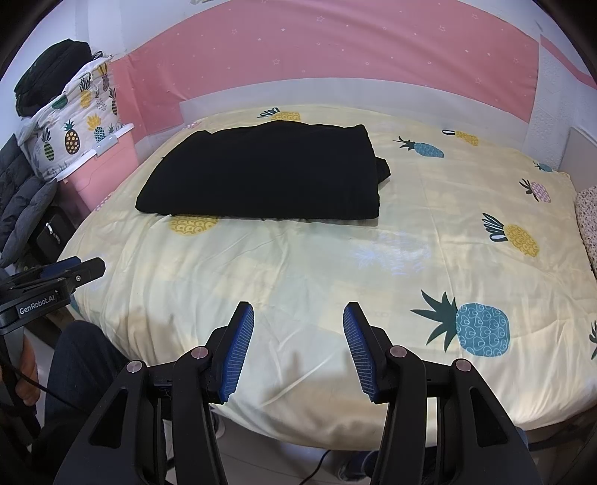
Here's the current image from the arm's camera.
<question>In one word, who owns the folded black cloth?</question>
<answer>Unknown</answer>
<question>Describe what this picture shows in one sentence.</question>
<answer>Two black gripper jaws with blue pads are in front of a pale yellow pineapple-print cover with a folded black cloth lying on it, and a pink and white wall covering is behind.</answer>
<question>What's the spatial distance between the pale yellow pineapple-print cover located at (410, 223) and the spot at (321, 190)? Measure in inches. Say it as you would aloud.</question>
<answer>seven inches</answer>
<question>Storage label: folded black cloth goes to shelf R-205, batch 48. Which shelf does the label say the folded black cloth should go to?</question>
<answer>Shelf R-205</answer>
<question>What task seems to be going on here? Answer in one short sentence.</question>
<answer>Someone seems to be folding a black garment or cloth using hand-held grippers.</answer>
